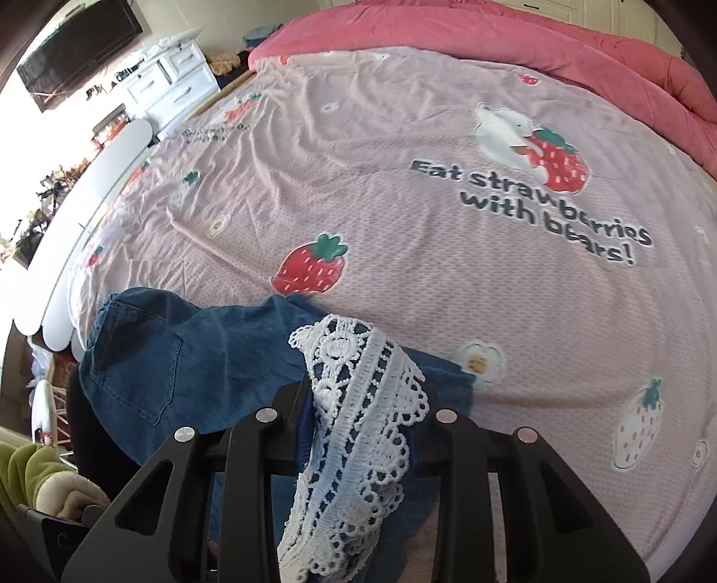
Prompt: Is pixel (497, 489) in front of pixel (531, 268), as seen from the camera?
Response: yes

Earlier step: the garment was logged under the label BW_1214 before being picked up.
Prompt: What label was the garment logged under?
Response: BW_1214

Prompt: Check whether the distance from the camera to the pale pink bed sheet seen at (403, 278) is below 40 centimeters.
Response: yes

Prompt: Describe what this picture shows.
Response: A black two-fingered gripper holds a blue denim garment with white lace trim over a bed covered in a pale pink sheet with strawberry prints, with a pink quilt and white furniture behind.

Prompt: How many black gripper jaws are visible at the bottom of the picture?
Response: Two

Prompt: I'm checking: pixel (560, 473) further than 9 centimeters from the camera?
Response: no

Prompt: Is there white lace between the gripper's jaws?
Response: Yes, there is.

